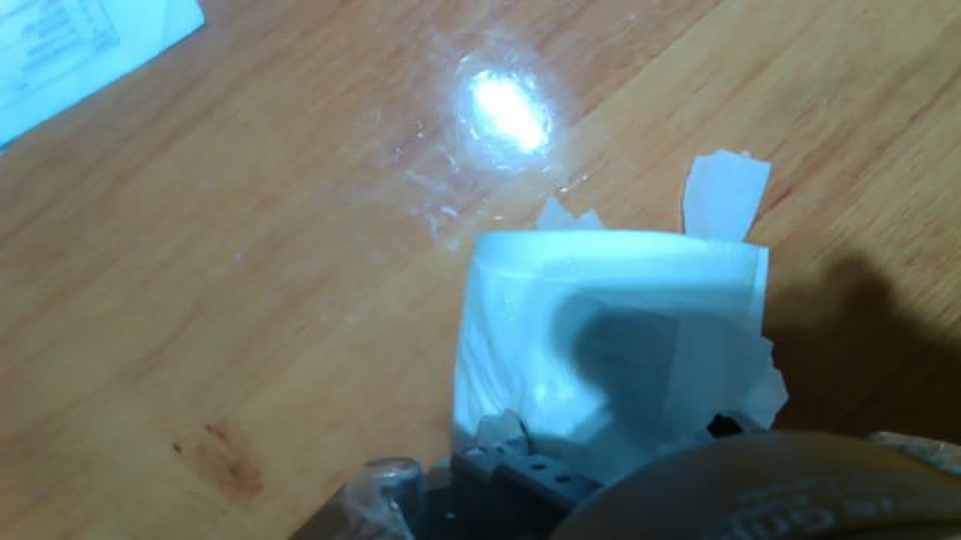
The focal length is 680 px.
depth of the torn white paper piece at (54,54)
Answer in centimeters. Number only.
32

